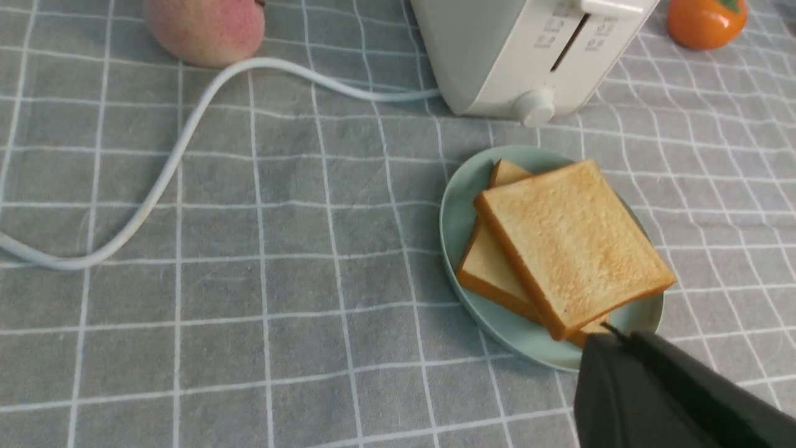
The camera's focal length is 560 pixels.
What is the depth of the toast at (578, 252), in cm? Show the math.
Real size ≈ 10.8 cm
Edges: (530, 175), (614, 308)
Size in pixels = √((614 − 530)² + (308 − 175)²) = 157 px
Distance from the camera = focal length × real size ÷ size in pixels = 560 × 10.8 ÷ 157 = 38.5 cm
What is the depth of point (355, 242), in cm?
38.2
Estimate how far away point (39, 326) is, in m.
0.28
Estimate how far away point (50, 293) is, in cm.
29.5
